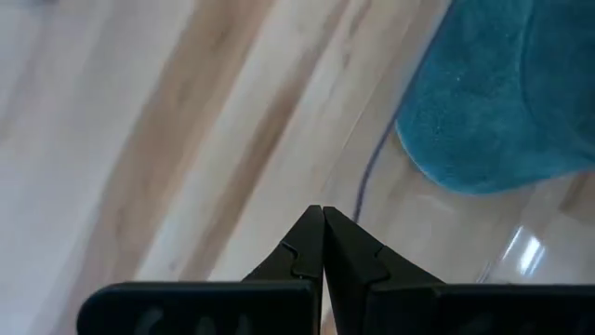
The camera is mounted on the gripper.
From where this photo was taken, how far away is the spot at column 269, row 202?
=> 0.212 m
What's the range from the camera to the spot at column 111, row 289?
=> 0.034 m
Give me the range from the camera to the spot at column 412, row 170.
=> 0.221 m
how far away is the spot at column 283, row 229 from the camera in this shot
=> 0.215 m
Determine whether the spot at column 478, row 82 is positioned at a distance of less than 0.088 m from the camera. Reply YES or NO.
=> NO
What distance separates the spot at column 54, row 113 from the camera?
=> 0.192 m
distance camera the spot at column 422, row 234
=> 0.226 m
